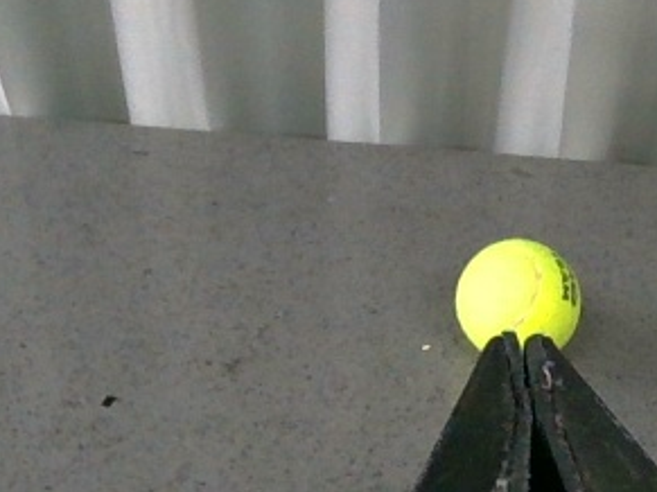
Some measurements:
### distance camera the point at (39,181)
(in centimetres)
The estimated depth of the point at (39,181) from the camera is 65.5 centimetres.

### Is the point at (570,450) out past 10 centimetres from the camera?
No.

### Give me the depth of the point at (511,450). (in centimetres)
Relative to the camera, the point at (511,450) sits at a depth of 7.9 centimetres.

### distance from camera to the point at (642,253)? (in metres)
In camera coordinates, the point at (642,253) has a depth of 0.582 metres.

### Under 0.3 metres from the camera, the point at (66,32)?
No.

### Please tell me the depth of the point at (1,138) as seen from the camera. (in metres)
From the viewpoint of this photo, the point at (1,138) is 0.704 metres away.

